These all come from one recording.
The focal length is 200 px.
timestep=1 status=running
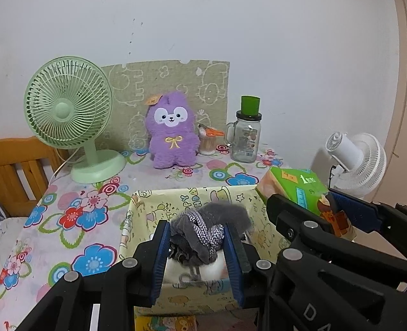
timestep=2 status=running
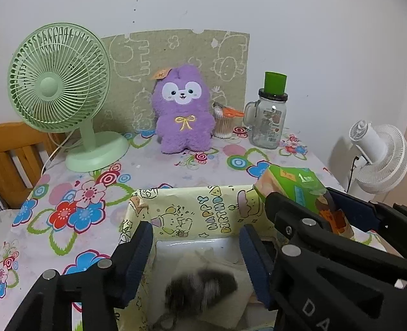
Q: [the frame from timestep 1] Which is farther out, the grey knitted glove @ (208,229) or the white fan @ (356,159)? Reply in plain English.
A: It's the white fan.
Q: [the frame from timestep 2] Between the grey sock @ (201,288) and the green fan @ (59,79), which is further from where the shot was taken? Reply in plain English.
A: The green fan is the farther one.
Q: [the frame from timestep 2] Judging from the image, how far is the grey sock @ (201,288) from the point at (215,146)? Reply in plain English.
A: Straight line: 34.9 cm.
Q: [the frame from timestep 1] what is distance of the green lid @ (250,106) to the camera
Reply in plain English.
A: 50.1 cm from the camera.
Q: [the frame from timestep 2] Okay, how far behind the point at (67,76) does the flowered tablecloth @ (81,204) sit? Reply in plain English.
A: Approximately 6.4 cm.
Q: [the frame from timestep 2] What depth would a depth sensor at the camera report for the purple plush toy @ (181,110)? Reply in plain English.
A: Maybe 42.3 cm.
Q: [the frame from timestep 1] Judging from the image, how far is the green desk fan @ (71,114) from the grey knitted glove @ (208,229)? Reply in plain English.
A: Best guess: 38.0 cm.
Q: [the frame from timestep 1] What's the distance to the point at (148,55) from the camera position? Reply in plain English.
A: 50.4 cm, roughly.
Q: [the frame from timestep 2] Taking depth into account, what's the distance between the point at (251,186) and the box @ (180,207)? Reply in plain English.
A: Roughly 8.3 cm in a straight line.
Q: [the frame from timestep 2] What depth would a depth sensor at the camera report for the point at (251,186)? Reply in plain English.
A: Close to 21.3 cm.
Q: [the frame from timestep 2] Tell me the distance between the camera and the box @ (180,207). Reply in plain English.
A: Somewhere near 21.4 cm.
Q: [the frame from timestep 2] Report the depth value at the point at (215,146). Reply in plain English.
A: 48.4 cm, roughly.
